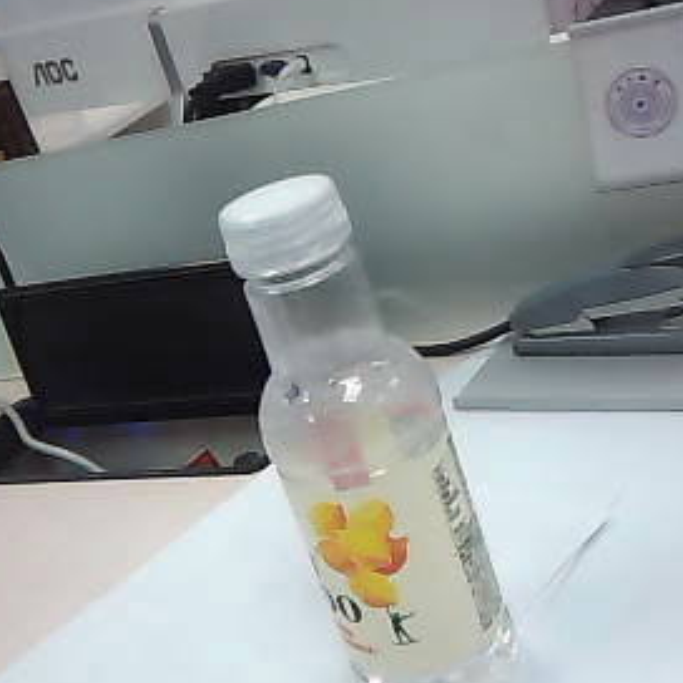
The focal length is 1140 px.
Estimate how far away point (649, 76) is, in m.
0.583
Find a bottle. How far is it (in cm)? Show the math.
Location: (355, 420)
Endpoints: (281, 477), (446, 422)
Size in the image = sqrt((446 - 281)^2 + (477 - 422)^2) = 174 px
Actual size ≈ 5.9 cm
Distance from the camera = focal length * actual size / size in the image = 1140 * 5.9 / 174 = 38.7 cm
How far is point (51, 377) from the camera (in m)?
0.800
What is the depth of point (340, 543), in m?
0.391
